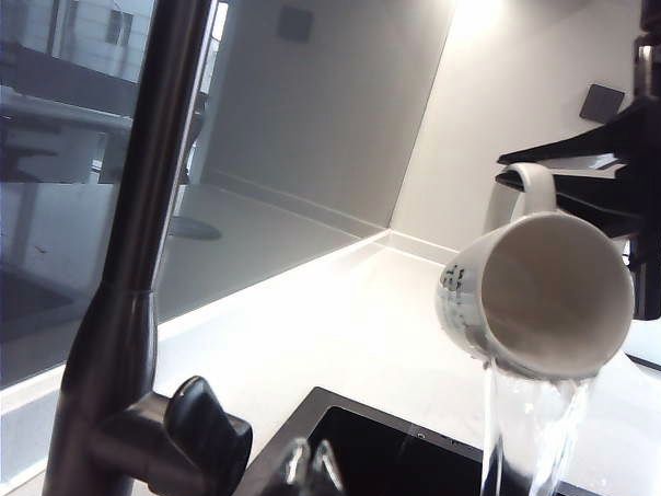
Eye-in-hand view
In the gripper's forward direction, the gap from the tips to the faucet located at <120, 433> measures 97 millimeters.
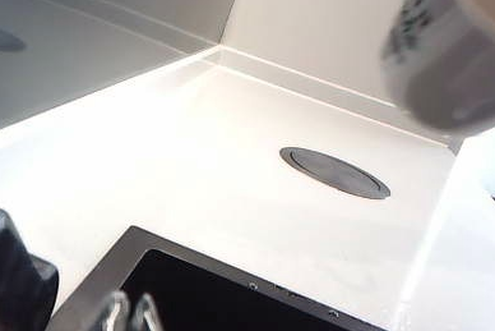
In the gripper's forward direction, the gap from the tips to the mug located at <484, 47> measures 166 millimeters.
